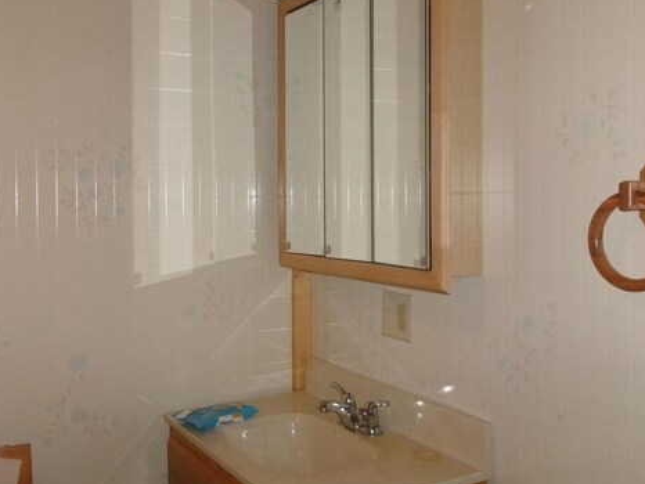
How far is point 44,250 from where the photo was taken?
181 cm

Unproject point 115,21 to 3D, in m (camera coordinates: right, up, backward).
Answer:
(-0.57, 0.60, -1.87)

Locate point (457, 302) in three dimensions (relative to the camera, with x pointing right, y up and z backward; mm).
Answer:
(307, -137, -1632)

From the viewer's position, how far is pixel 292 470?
6.19ft

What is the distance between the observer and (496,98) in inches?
58.5

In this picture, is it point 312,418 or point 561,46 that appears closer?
point 561,46

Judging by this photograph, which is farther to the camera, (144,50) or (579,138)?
(144,50)

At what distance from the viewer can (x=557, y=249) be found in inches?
54.5

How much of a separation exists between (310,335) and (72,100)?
994mm

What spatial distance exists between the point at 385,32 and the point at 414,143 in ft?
0.98

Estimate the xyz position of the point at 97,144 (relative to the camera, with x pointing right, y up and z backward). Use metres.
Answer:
(-0.61, 0.26, -1.86)

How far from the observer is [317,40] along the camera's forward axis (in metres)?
1.91

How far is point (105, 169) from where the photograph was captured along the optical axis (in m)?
1.87

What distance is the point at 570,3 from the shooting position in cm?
133

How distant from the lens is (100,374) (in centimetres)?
190

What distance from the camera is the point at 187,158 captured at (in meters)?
1.99

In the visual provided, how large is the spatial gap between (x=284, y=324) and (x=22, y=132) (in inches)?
37.4

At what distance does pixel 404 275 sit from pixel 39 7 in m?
1.17

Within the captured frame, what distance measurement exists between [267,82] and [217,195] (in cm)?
38

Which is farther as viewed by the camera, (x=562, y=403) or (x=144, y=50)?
(x=144, y=50)

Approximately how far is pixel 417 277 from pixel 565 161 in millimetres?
387
